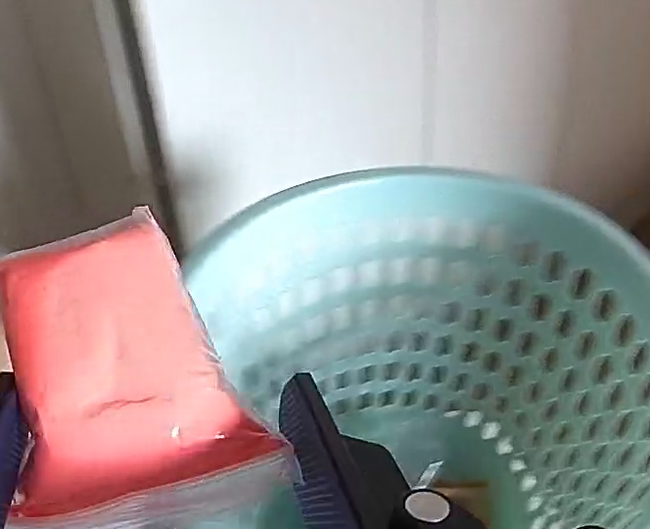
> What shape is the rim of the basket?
Round
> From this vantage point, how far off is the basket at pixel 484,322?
396 mm
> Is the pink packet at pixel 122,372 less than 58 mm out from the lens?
no
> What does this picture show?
A gripper holds a clear plastic packet with reddish-pink contents beside a light teal basket full of holes, in front of a pale wall.
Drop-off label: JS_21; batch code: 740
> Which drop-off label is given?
JS_21
